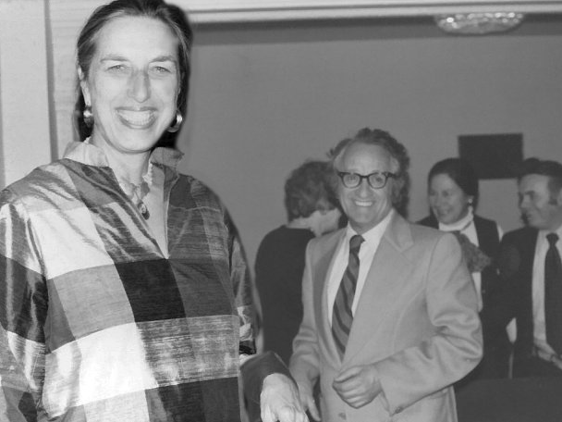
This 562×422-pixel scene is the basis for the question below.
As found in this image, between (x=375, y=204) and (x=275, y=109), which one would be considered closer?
(x=375, y=204)

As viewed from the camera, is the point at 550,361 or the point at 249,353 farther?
the point at 550,361

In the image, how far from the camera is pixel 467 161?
11.7ft

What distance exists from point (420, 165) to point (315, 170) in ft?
1.33

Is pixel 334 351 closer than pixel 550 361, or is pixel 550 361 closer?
pixel 334 351

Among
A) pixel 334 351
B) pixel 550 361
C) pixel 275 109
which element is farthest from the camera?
pixel 275 109

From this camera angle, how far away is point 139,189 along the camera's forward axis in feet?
4.98

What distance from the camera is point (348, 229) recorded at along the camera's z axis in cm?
269

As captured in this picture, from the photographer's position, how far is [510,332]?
10.5 feet

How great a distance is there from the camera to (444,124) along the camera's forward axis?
11.8 ft

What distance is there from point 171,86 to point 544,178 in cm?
236

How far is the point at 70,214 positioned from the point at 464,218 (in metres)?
2.06

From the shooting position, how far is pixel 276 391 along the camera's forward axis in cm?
139

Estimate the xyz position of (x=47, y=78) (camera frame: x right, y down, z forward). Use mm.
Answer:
(-743, -422, 2771)

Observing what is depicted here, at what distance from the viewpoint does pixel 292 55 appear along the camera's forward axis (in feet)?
12.4

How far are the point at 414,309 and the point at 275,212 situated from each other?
1298 mm

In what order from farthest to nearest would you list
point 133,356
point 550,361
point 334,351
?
point 550,361 → point 334,351 → point 133,356

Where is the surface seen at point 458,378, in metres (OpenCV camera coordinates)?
(0.51, 0.47, 2.47)

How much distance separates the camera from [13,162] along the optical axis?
8.90 ft

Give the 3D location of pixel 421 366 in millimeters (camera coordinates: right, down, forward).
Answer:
(395, 437, 2452)

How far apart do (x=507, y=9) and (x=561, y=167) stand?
0.68 metres

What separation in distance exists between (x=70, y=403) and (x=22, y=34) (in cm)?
173

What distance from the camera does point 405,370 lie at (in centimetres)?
245
